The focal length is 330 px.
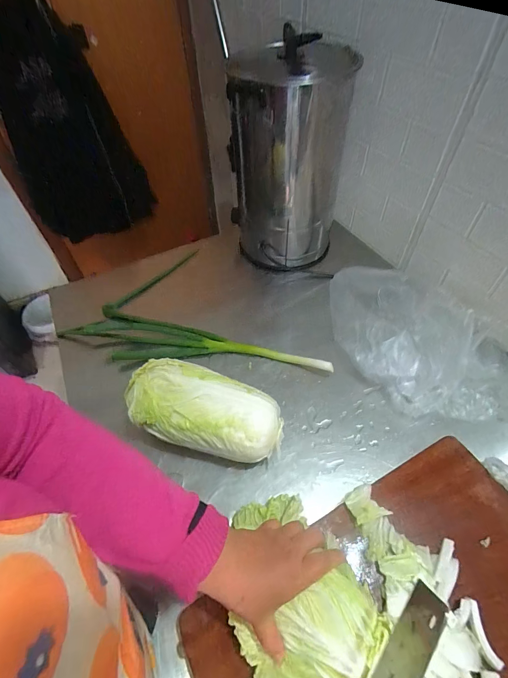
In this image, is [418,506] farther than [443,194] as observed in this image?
No

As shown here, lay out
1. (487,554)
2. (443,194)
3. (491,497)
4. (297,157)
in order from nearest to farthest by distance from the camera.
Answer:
(487,554)
(491,497)
(443,194)
(297,157)

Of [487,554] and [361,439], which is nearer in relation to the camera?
[487,554]

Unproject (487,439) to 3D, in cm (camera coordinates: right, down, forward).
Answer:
(39.3, 16.9, 55.1)

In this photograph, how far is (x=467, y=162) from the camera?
567mm

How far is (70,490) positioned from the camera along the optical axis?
27.2 centimetres

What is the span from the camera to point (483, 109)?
0.508 metres

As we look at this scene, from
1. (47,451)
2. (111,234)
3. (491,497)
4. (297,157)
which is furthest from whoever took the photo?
(111,234)

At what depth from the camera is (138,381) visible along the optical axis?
0.517 m

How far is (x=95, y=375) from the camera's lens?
776 millimetres

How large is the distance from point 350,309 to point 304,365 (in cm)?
14.3

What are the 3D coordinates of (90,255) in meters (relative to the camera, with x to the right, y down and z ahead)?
(-0.810, -0.414, 1.619)

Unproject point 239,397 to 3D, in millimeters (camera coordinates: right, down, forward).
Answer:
(-22, 89, 500)

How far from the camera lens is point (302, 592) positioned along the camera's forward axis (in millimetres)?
354

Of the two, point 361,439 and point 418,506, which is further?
point 361,439

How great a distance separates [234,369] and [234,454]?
0.195 metres

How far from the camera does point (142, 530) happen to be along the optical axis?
29.5 centimetres

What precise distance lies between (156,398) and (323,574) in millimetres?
316

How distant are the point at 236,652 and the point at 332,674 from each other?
0.384 ft

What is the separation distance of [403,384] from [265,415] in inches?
10.22

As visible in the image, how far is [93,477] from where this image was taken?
288mm

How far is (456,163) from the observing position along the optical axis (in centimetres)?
58.7

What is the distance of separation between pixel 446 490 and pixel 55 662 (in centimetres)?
49.4
